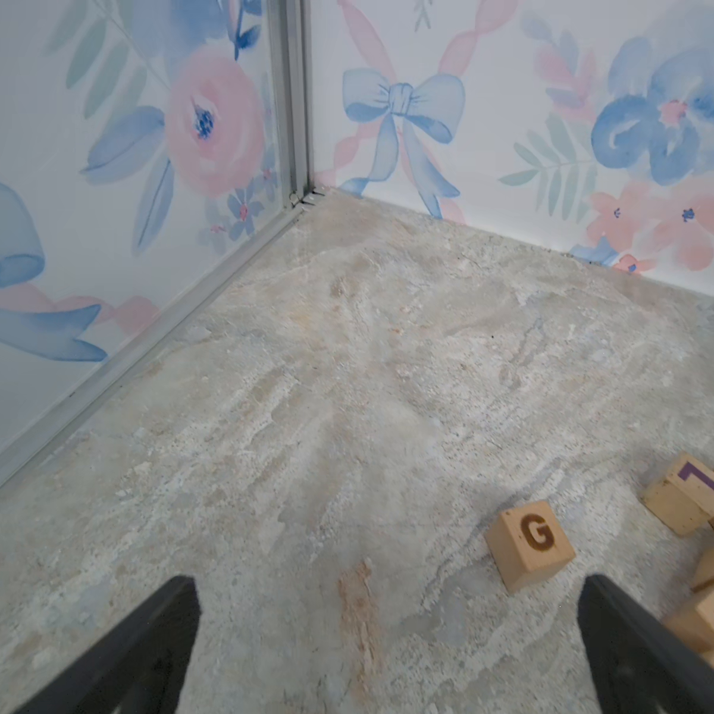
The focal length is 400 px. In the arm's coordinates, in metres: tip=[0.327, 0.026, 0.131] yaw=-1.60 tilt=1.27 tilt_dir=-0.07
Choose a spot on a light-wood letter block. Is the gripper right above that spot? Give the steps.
Light-wood letter block: pixel (686, 497)
Going straight down, the gripper lands at: (361, 690)
Error right in the image ≈ 0.183 m
Error up in the image ≈ 0.080 m
Image right, in the arm's axes = (cos(yaw), sin(yaw)) = (cos(-1.60), sin(-1.60)) = (-0.029, -1.000)
Image up, in the arm's axes = (-sin(yaw), cos(yaw)) = (1.000, -0.029)
Move = error right · image right + error up · image up = 0.183 · (-0.029, -1.000) + 0.080 · (1.000, -0.029) = (0.075, -0.185) m
Goal = tip + move = (0.327, 0.026) + (0.075, -0.185) = (0.402, -0.159) m
Distance to move = √(0.075² + (-0.185)²) = 0.200 m
Lined up (within 0.02 m)? 0.200 ≥ 0.02, so no
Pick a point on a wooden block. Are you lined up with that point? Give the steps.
Wooden block: pixel (532, 551)
Going straight down, the gripper lands at: (361, 690)
Error right in the image ≈ 0.082 m
Error up in the image ≈ 0.048 m
Image right, in the arm's axes = (cos(yaw), sin(yaw)) = (cos(-1.60), sin(-1.60)) = (-0.029, -1.000)
Image up, in the arm's axes = (-sin(yaw), cos(yaw)) = (1.000, -0.029)
Move = error right · image right + error up · image up = 0.082 · (-0.029, -1.000) + 0.048 · (1.000, -0.029) = (0.046, -0.083) m
Goal = tip + move = (0.327, 0.026) + (0.046, -0.083) = (0.373, -0.057) m
Distance to move = √(0.046² + (-0.083)²) = 0.095 m
Lined up (within 0.02 m)? 0.095 ≥ 0.02, so no
